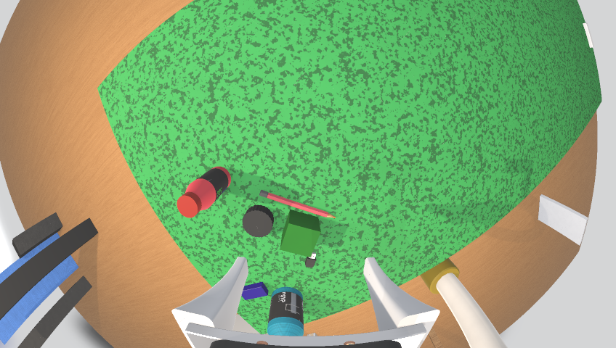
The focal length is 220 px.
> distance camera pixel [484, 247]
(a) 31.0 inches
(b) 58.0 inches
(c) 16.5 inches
b
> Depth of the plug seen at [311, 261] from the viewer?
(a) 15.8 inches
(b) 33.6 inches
a
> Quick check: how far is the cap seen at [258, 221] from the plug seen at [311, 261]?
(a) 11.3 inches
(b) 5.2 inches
b
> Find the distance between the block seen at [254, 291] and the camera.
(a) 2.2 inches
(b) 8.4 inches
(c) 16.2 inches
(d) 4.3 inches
c
